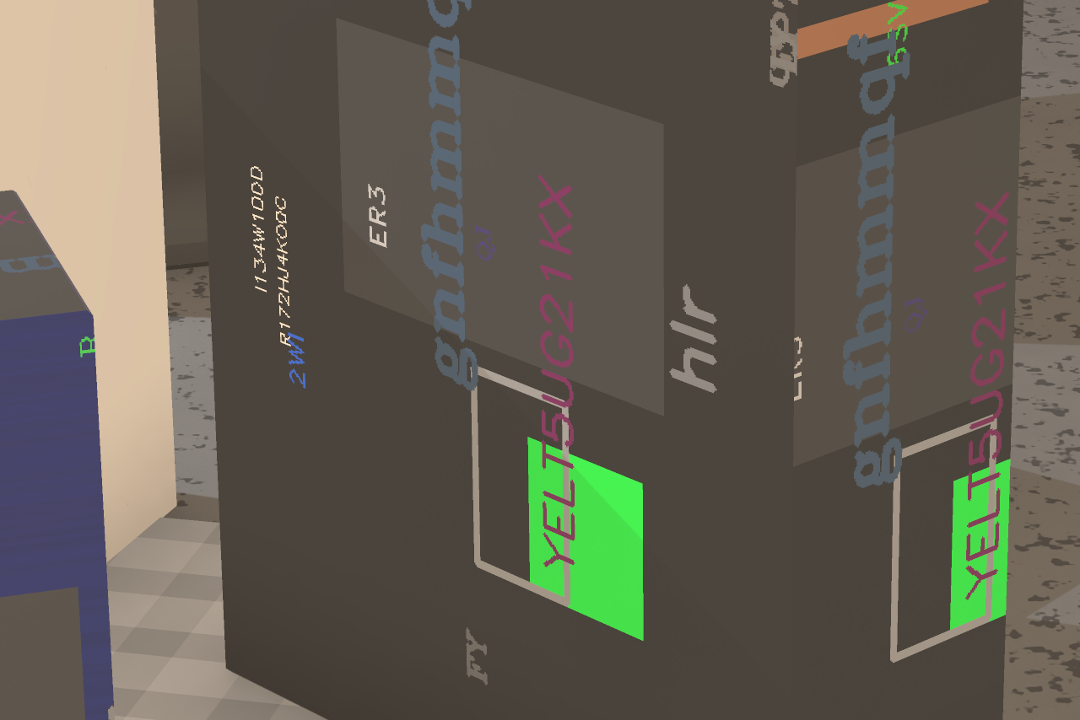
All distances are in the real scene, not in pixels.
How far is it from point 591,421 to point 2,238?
0.155m

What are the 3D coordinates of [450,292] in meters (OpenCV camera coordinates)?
(-0.018, -0.013, 0.875)

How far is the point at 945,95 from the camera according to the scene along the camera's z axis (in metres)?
0.813

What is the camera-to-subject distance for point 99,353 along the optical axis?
1.009 metres

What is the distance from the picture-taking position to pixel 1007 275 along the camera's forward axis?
0.839 metres

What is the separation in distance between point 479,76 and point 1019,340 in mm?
339

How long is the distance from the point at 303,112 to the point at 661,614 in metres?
0.131

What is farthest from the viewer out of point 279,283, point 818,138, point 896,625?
point 279,283

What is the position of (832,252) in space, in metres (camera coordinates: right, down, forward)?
(0.054, -0.020, 0.803)

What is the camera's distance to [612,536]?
0.856 m

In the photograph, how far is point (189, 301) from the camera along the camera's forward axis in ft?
3.907

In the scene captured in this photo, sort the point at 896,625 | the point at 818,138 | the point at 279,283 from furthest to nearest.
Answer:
1. the point at 279,283
2. the point at 896,625
3. the point at 818,138

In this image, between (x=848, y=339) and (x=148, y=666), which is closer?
(x=848, y=339)

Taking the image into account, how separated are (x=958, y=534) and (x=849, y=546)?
31 mm

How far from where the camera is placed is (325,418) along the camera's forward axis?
0.918m

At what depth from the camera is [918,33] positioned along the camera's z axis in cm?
80.3

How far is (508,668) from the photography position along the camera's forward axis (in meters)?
0.892

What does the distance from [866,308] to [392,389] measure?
0.125 m

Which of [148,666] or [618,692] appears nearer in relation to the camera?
[618,692]

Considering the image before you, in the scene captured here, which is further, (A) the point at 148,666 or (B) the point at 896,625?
(A) the point at 148,666

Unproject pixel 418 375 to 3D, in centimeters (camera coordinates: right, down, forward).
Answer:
(-2.5, 0.3, 89.0)

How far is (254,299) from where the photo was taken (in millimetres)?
926

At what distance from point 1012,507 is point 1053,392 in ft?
0.250
